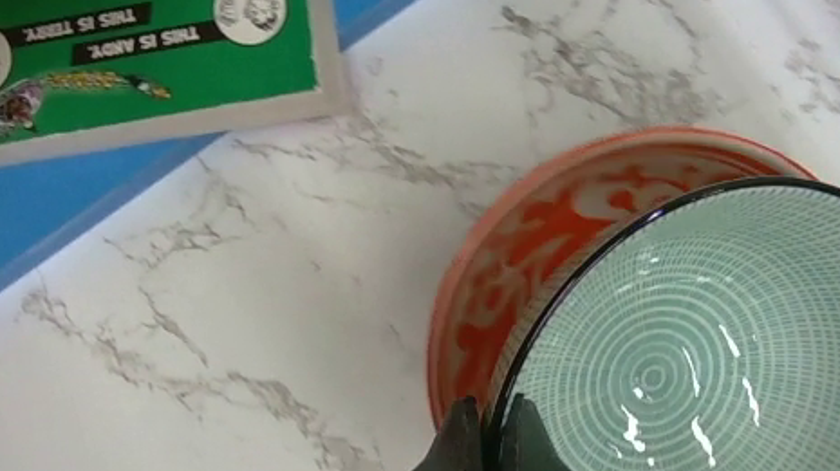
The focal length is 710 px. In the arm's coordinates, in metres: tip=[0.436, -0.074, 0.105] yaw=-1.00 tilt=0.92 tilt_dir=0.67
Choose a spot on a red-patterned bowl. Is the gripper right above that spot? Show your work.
Red-patterned bowl: at (606, 166)
Going straight down, the gripper lands at: (539, 389)
Error right in the image ≈ 0.024 m
Error up in the image ≈ 0.057 m
Image right, in the arm's axes = (cos(yaw), sin(yaw)) = (cos(-1.00), sin(-1.00)) = (0.540, -0.841)
Image up, in the arm's axes = (-sin(yaw), cos(yaw)) = (0.841, 0.540)
Move = error right × image right + error up × image up = 0.024 × (0.540, -0.841) + 0.057 × (0.841, 0.540) = (0.061, 0.011) m
New position = tip + move = (0.436, -0.074) + (0.061, 0.011) = (0.497, -0.063) m
Length of the move = √(0.061² + 0.011²) = 0.062 m
Lined up (within 0.02 m)? 0.062 ≥ 0.02, so no
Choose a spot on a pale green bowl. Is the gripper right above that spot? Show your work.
Pale green bowl: at (745, 370)
Going straight down, the gripper lands at: (539, 389)
Error right in the image ≈ 0.056 m
Error up in the image ≈ 0.008 m
Image right, in the arm's axes = (cos(yaw), sin(yaw)) = (cos(-1.00), sin(-1.00)) = (0.540, -0.841)
Image up, in the arm's axes = (-sin(yaw), cos(yaw)) = (0.841, 0.540)
Move = error right × image right + error up × image up = 0.056 × (0.540, -0.841) + 0.008 × (0.841, 0.540) = (0.037, -0.043) m
New position = tip + move = (0.436, -0.074) + (0.037, -0.043) = (0.473, -0.117) m
Length of the move = √(0.037² + (-0.043)²) = 0.057 m
Lined up (within 0.02 m)? 0.057 ≥ 0.02, so no
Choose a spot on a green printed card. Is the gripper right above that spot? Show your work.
Green printed card: at (100, 18)
Going straight down, the gripper lands at: (539, 389)
Error right in the image ≈ -0.131 m
Error up in the image ≈ 0.118 m
Image right, in the arm's axes = (cos(yaw), sin(yaw)) = (cos(-1.00), sin(-1.00)) = (0.540, -0.841)
Image up, in the arm's axes = (-sin(yaw), cos(yaw)) = (0.841, 0.540)
Move = error right × image right + error up × image up = -0.131 × (0.540, -0.841) + 0.118 × (0.841, 0.540) = (0.028, 0.174) m
New position = tip + move = (0.436, -0.074) + (0.028, 0.174) = (0.464, 0.100) m
Length of the move = √(0.028² + 0.174²) = 0.176 m
Lined up (within 0.02 m)? 0.176 ≥ 0.02, so no
